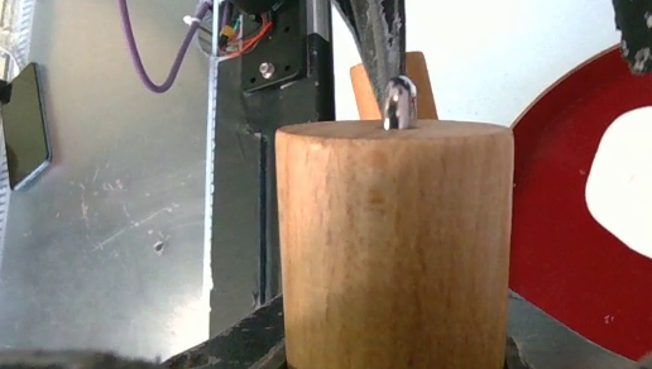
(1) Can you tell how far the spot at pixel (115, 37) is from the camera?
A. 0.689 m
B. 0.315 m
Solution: A
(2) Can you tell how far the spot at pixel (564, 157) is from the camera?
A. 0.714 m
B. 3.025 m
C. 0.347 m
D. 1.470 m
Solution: C
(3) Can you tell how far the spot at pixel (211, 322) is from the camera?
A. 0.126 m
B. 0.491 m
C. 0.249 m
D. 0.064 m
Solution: B
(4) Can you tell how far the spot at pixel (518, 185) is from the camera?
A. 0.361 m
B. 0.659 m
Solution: A
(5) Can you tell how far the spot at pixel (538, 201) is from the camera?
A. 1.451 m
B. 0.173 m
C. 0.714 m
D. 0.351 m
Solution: D
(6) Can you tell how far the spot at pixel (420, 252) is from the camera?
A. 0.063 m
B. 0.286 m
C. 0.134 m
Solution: A
